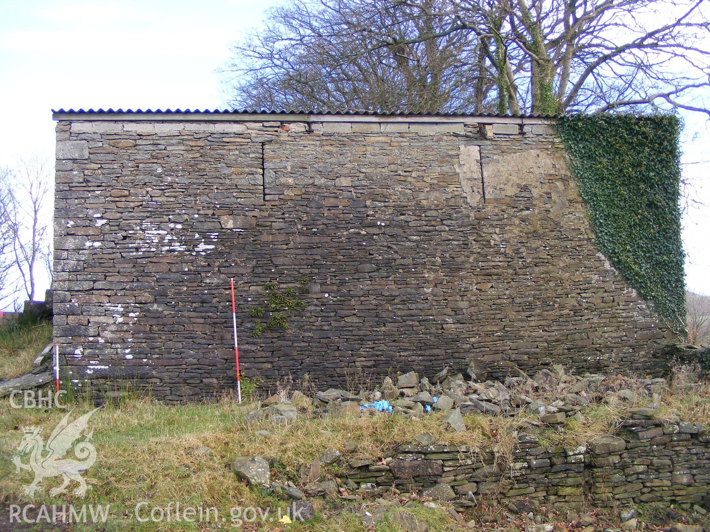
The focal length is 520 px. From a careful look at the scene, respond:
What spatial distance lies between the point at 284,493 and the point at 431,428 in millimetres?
1939

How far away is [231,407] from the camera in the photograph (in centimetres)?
738

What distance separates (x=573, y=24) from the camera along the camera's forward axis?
552 inches

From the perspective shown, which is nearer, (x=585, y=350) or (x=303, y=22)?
(x=585, y=350)

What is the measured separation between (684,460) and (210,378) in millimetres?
6704

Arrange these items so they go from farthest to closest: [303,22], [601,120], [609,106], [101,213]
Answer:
[303,22] → [609,106] → [601,120] → [101,213]

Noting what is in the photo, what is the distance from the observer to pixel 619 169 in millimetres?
9539

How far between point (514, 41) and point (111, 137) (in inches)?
427

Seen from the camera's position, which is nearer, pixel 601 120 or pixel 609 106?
pixel 601 120

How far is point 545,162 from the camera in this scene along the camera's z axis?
934 cm

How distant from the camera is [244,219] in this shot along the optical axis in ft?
27.3

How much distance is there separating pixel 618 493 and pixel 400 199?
5.23m

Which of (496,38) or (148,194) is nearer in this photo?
(148,194)

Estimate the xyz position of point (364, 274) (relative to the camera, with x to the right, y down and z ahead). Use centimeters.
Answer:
(16, 14, 848)

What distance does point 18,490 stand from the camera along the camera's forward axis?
5.19m

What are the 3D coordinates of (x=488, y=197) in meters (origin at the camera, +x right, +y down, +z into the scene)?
(2.32, -1.19, 9.02)

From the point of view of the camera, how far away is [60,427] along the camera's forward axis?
21.1ft

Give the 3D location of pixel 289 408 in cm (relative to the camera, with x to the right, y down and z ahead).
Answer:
(-87, 190, 693)

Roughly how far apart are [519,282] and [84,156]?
24.2 feet

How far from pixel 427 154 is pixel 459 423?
463 centimetres

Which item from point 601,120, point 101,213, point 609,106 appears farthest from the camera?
point 609,106

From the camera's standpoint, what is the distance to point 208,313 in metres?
8.05

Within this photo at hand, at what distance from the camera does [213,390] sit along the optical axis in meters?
7.91
